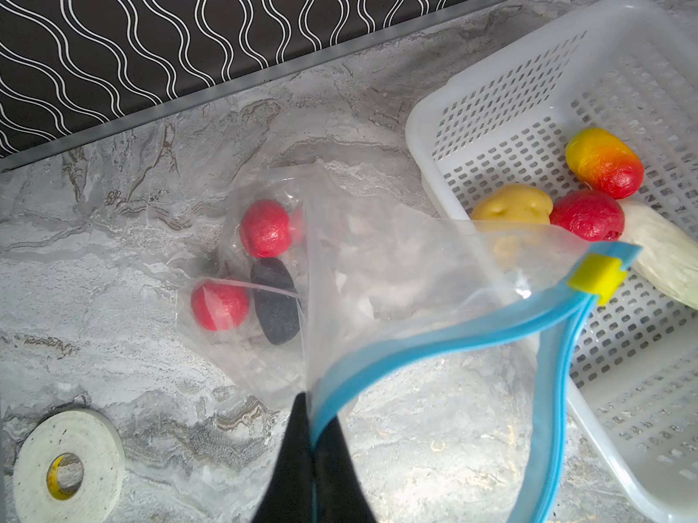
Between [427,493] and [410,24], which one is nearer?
[427,493]

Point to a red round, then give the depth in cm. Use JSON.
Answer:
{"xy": [585, 215], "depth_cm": 30.7}

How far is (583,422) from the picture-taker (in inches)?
9.44

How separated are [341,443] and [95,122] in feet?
1.735

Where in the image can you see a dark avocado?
[275, 301]

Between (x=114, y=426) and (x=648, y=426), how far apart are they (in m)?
0.521

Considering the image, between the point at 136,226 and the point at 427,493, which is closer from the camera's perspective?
the point at 427,493

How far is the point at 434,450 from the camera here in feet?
1.074

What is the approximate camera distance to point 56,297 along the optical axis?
0.327m

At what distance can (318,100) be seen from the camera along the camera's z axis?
37.8 centimetres

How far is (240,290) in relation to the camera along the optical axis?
0.303m

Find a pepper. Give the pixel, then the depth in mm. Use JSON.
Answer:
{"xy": [604, 162], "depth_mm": 330}

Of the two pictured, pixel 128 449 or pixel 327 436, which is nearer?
pixel 327 436

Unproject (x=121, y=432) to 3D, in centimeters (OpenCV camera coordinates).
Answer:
(-25.5, 17.9, 31.1)

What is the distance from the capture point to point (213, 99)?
14.98 inches

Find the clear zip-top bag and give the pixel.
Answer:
(381,271)

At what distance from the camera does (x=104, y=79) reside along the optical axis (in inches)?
13.11

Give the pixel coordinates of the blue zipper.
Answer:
[449, 326]

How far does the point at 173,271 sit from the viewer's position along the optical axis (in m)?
0.338

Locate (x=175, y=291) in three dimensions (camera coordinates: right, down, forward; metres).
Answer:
(-0.212, 0.033, 0.335)

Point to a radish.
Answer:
(676, 271)

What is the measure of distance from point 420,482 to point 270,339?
20.7 cm

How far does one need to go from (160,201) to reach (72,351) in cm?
19.7
